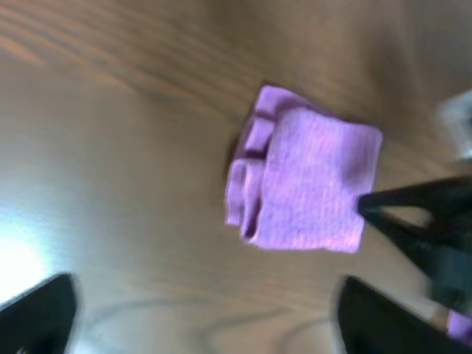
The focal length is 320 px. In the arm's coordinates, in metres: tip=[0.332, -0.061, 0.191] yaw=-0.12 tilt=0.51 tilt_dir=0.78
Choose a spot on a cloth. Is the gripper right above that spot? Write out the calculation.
Cloth: at (303, 166)
Spot straight below the gripper: (127, 200)
Error right in the image ≈ 0.168 m
Error up in the image ≈ 0.032 m
Image right, in the arm's axes = (cos(yaw), sin(yaw)) = (cos(-0.12), sin(-0.12)) = (0.993, -0.120)
Image up, in the arm's axes = (-sin(yaw), cos(yaw)) = (0.120, 0.993)
Move = error right × image right + error up × image up = 0.168 × (0.993, -0.120) + 0.032 × (0.120, 0.993) = (0.171, 0.012) m
Goal = tip + move = (0.332, -0.061) + (0.171, 0.012) = (0.503, -0.049) m
Length of the move = √(0.171² + 0.012²) = 0.171 m
Lined up (within 0.02 m)? 0.171 ≥ 0.02, so no
